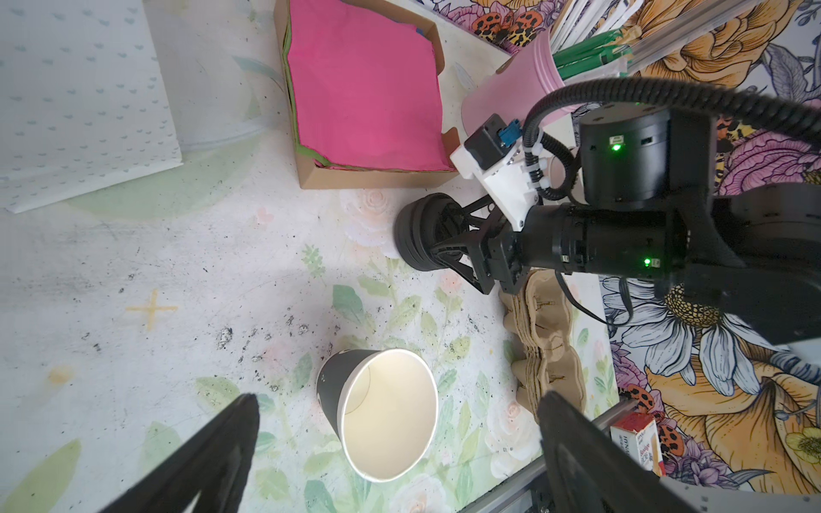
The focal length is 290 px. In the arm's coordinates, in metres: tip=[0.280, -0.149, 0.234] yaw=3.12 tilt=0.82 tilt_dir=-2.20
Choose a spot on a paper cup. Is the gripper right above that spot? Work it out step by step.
Paper cup: pixel (377, 394)
Going straight down, the gripper lands at: (281, 339)
Gap right in the picture ~ 0.099 m
Gap up in the picture ~ -0.058 m
Picture right, in the arm's axes = (cos(yaw), sin(yaw)) = (cos(3.12), sin(3.12)) = (-1.000, 0.022)
Picture up, in the arm's axes = (-sin(yaw), cos(yaw)) = (-0.022, -1.000)
Move = gap right * picture right + gap up * picture up = 0.099 * (-1.000, 0.022) + (-0.058) * (-0.022, -1.000) = (-0.098, 0.060) m
New position = tip + move = (0.280, -0.149) + (-0.098, 0.060) = (0.182, -0.089) m
Distance to move = sqrt((-0.098)**2 + 0.060**2) = 0.115 m
Lined up (within 0.02 m)? 0.115 >= 0.02, so no
